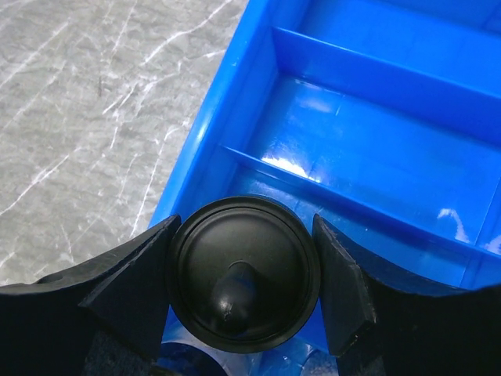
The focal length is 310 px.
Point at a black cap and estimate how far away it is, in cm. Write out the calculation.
Pixel: (244, 265)
Edges: (243, 197), (243, 352)
Size in pixels = 352 - 197 = 155 px
Actual size ≈ 5.7 cm
Depth = focal length · actual size / size in pixels = 310 · 5.7 / 155 = 11.4 cm
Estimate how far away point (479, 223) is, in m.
0.21
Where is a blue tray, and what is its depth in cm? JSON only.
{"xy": [352, 111], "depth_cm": 23.6}
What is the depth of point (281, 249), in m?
0.12
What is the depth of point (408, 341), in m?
0.06
